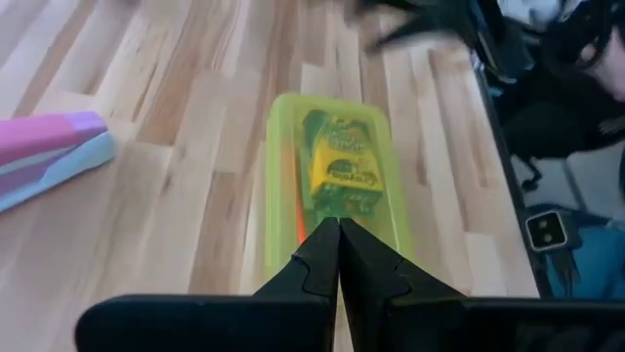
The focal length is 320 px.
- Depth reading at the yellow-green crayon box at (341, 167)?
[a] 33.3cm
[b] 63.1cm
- a
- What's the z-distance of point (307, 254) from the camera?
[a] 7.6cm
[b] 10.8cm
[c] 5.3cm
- a
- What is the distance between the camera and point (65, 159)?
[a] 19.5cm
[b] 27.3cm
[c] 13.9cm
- b
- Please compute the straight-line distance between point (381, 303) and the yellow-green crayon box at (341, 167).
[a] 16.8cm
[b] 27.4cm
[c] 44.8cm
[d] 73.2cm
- b
